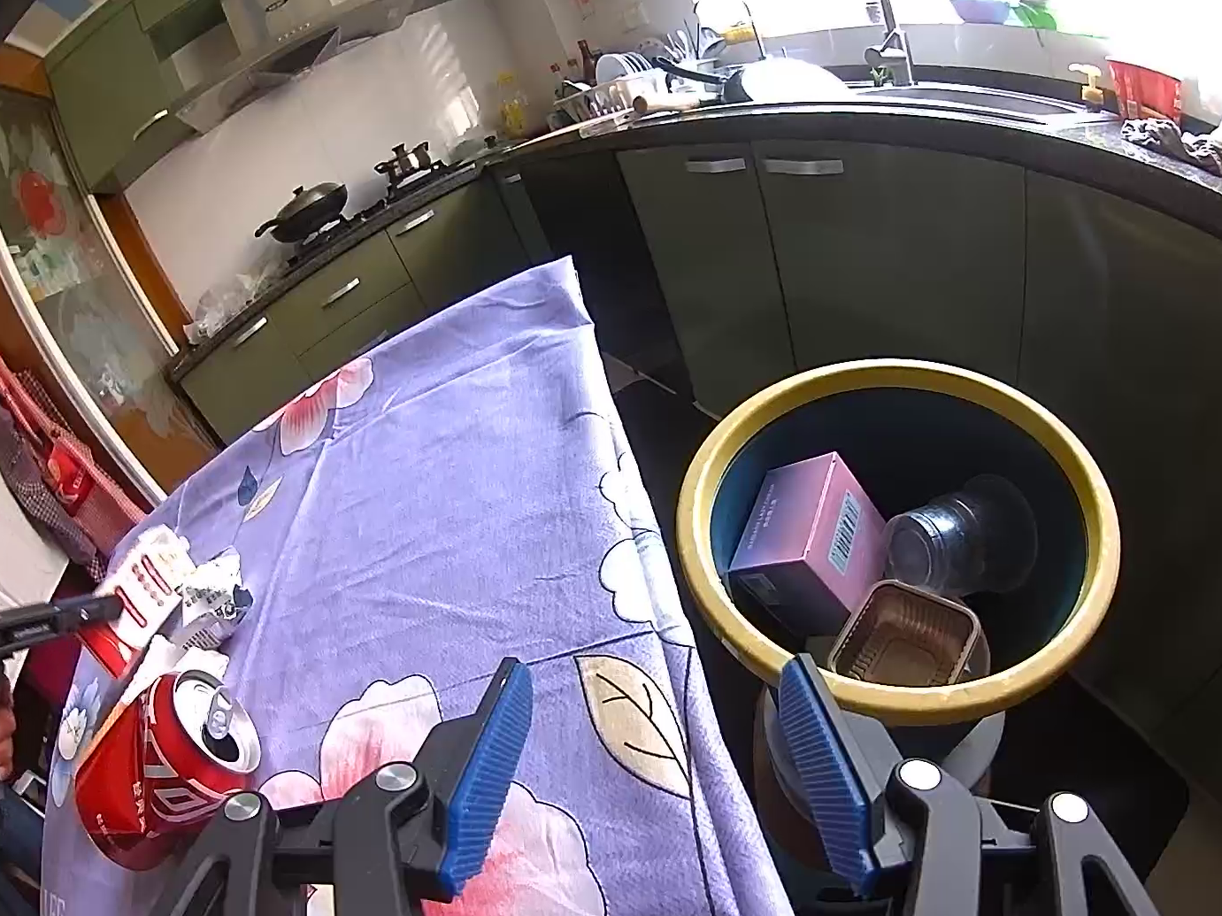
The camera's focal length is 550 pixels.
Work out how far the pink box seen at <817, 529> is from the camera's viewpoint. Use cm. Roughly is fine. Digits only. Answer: 27
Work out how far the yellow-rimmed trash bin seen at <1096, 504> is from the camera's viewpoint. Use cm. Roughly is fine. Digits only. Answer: 20
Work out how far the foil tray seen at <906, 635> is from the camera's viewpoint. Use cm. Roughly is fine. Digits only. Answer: 28
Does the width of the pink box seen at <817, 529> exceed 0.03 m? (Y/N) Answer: Y.
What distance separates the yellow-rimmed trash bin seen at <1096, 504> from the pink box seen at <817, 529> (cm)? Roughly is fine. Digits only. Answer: 15
